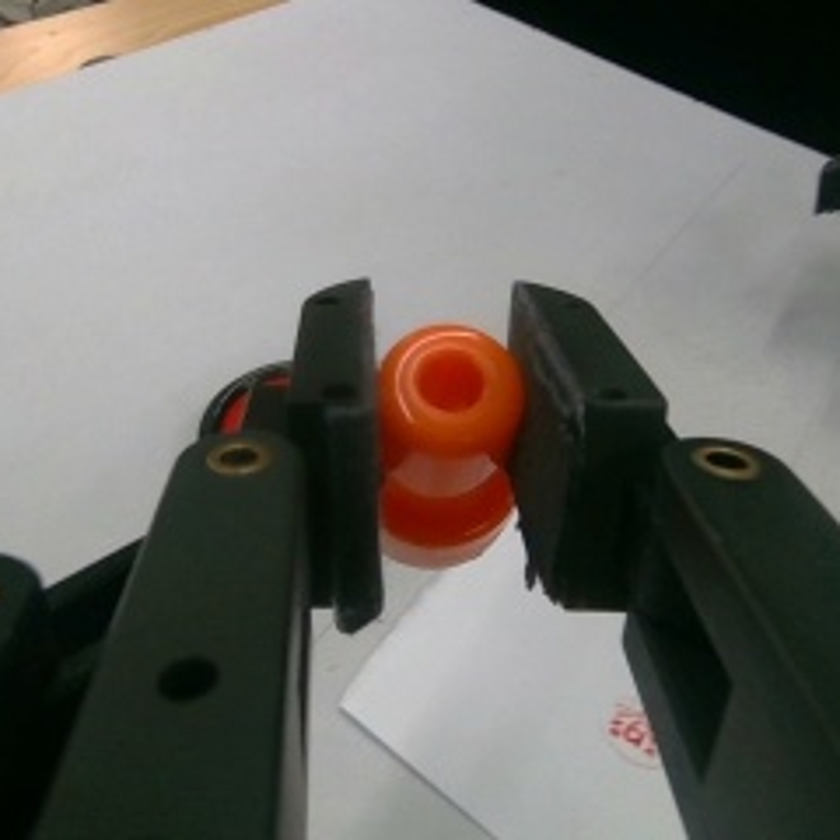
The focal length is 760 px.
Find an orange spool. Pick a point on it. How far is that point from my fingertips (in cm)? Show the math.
Where the fingertips would meet: at (422, 387), depth ≈ 10.8 cm
Orange spool: at (446, 376), depth ≈ 10.4 cm
Forward = object depth - fingertip depth = 10.4 - 10.8 = -0.4 cm
Right of the fingertips ≈ 0.3 cm
Down from the fingertips ≈ -0.1 cm
Distance = √(forward² + right² + down²) = √((-0.4)² + 0.3² + (-0.1)²) = 0.5 cm
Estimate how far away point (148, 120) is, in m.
0.371
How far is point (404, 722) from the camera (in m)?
0.197
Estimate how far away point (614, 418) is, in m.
0.081
